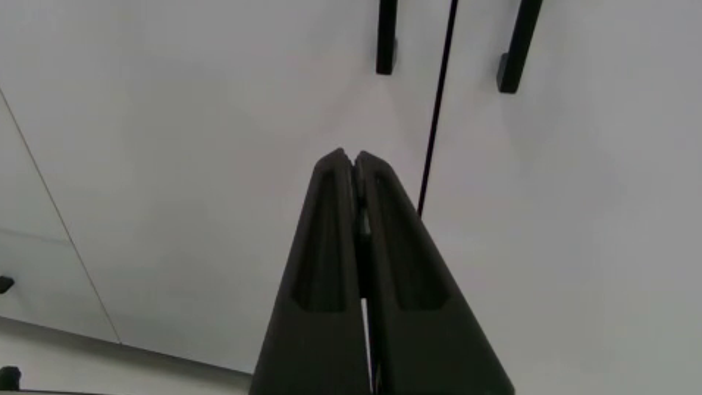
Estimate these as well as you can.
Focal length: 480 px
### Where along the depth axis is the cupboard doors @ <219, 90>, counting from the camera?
Looks like 38.3cm.

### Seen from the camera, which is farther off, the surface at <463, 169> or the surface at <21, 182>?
I'd go with the surface at <21, 182>.

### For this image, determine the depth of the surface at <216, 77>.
The depth is 37.6cm.

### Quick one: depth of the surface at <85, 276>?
Depth: 59.2cm.

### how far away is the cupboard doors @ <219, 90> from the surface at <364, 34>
13.0cm

